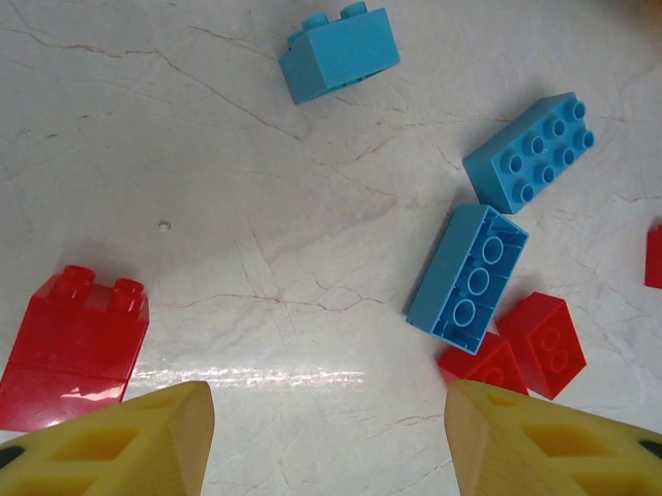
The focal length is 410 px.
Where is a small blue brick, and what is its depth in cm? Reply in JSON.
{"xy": [339, 52], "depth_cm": 13.5}
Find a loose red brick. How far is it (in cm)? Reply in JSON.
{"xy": [72, 341], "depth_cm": 11.5}
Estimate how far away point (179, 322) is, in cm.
15.7
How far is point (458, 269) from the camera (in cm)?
17.9
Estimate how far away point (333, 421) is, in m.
0.192
